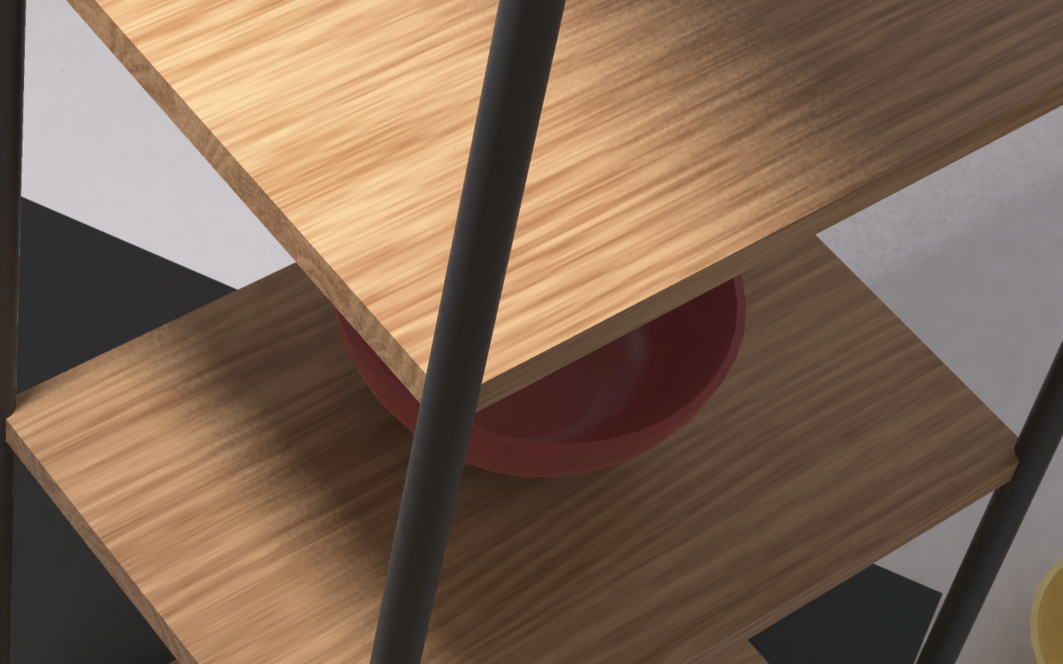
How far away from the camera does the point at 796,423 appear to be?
102.9cm

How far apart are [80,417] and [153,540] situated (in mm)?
55

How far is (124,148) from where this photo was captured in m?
1.386

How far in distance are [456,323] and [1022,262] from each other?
2.560ft

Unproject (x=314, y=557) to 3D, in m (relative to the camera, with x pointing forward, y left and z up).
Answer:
(0.963, 0.071, -0.073)

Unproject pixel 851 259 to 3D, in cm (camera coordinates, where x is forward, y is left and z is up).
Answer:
(141.1, -15.3, 3.5)

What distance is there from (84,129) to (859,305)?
46.8cm

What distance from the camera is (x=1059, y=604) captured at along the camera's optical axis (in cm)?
127.2

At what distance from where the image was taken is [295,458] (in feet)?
3.238

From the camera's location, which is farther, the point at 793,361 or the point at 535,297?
the point at 793,361

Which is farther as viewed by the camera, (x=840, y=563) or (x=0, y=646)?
(x=0, y=646)

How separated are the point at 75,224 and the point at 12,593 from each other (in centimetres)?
20.5

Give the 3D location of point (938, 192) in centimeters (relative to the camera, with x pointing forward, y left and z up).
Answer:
(144.8, -19.9, 6.8)

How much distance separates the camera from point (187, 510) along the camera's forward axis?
967mm

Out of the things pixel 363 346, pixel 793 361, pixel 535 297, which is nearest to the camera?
pixel 535 297

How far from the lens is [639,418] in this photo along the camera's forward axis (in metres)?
1.003

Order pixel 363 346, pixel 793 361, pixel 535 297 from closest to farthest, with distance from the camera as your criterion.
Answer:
1. pixel 535 297
2. pixel 363 346
3. pixel 793 361

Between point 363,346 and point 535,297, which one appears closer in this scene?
point 535,297

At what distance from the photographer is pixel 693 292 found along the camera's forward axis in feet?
2.517

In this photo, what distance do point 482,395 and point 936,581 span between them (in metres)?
0.604

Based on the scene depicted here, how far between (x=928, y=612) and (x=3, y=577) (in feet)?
1.412

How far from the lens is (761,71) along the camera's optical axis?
0.810 meters

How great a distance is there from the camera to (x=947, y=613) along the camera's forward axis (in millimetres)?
1107
